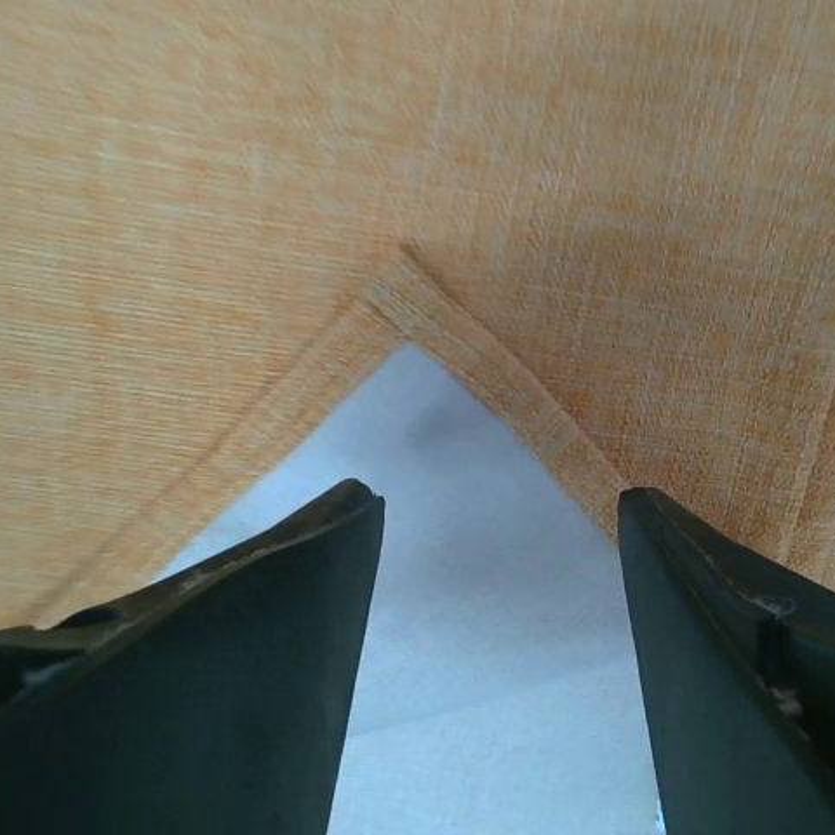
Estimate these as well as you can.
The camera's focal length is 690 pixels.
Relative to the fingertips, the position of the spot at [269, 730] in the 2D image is lower.
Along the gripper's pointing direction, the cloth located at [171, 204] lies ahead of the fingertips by 62mm.
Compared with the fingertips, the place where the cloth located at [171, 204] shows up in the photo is higher.
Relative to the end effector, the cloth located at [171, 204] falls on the left.
